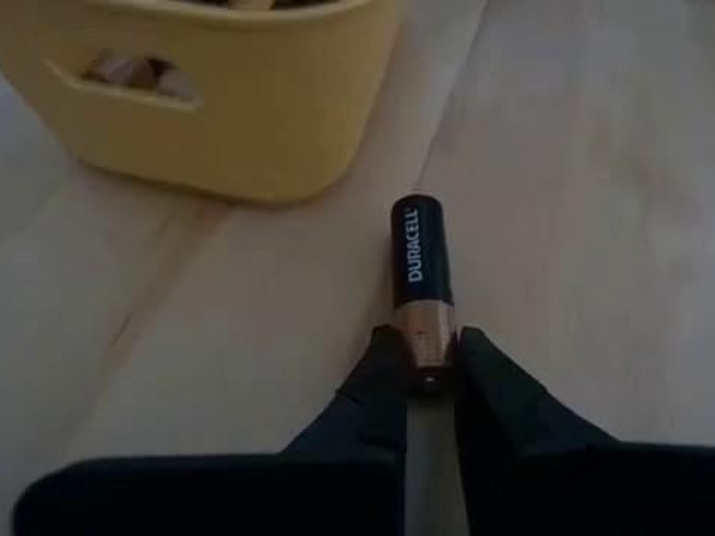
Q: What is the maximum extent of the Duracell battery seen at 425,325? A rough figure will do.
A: 5 centimeters
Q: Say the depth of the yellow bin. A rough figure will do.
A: 11 centimeters
